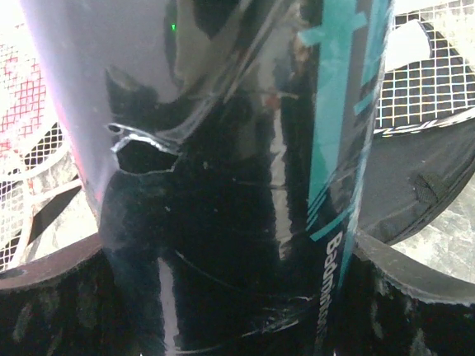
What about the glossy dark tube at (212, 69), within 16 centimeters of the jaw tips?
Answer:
yes
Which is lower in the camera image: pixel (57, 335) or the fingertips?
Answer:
pixel (57, 335)
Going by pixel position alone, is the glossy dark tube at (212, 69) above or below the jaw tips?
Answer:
above
